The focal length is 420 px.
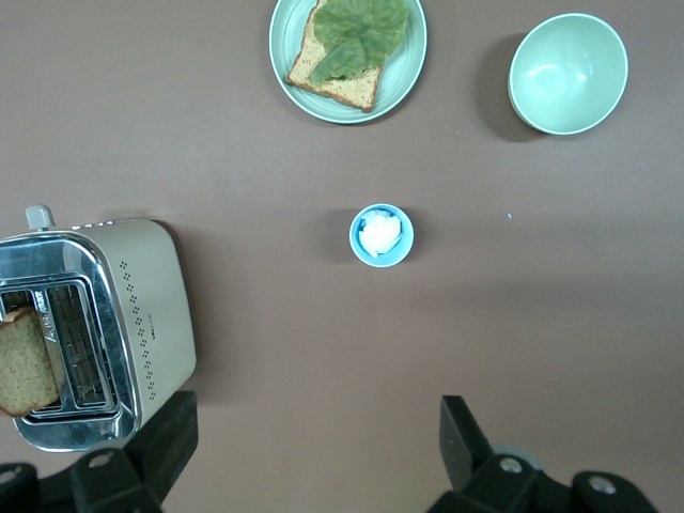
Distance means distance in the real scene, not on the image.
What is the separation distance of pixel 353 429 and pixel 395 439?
2.69 inches

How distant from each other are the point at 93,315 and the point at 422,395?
45.2 centimetres

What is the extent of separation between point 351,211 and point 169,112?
28.6 centimetres

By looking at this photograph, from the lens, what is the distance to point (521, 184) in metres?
0.562

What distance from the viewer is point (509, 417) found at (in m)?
0.622

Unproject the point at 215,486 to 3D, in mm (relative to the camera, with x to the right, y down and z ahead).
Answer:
(-213, 369, 673)

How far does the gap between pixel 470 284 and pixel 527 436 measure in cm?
25.6

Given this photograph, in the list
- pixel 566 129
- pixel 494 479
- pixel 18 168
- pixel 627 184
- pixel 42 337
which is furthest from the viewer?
pixel 18 168

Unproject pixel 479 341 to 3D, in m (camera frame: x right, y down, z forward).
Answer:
(0.196, 0.117, 0.604)

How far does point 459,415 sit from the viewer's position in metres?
0.134

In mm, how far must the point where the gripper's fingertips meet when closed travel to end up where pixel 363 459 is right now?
546

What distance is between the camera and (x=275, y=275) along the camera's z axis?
604mm

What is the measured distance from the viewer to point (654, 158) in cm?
54.6

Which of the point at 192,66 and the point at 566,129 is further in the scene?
the point at 192,66

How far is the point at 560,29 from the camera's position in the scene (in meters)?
0.491

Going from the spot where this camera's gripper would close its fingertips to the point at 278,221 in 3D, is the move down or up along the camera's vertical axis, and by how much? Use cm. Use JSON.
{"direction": "up", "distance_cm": 11.8}

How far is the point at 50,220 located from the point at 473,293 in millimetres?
550

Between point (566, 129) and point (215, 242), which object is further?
point (215, 242)

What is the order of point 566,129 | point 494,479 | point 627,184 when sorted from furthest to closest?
point 627,184 → point 566,129 → point 494,479

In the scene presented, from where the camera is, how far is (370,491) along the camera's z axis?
2.159 feet

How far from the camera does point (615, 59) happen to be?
0.488 meters

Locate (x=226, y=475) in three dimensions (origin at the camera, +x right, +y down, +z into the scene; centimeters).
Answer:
(-19.4, 34.7, 66.7)

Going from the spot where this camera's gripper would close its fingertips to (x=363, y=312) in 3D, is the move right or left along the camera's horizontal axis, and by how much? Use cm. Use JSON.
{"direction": "right", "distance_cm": 3.7}

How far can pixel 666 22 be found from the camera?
1.697 ft

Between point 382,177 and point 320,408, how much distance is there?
360 mm

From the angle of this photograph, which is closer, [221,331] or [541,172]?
[541,172]

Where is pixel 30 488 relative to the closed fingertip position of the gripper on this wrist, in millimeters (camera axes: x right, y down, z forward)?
(-66, -7, -64)
